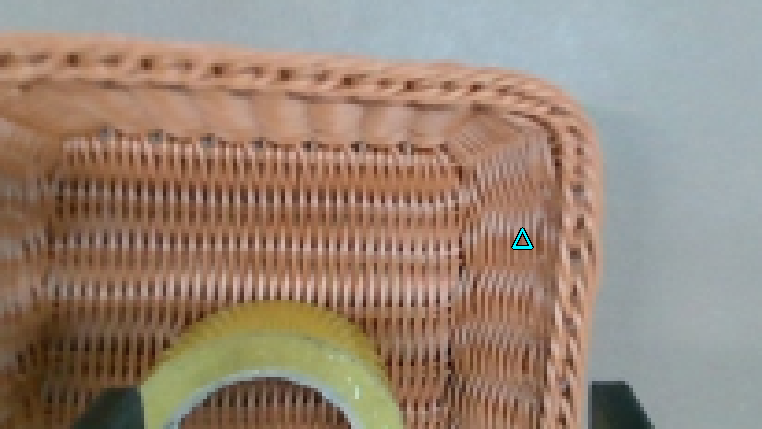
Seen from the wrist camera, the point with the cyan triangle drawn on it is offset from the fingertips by 2.1 inches to the right.
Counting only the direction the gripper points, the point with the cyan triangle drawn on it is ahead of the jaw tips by 5.4 inches.
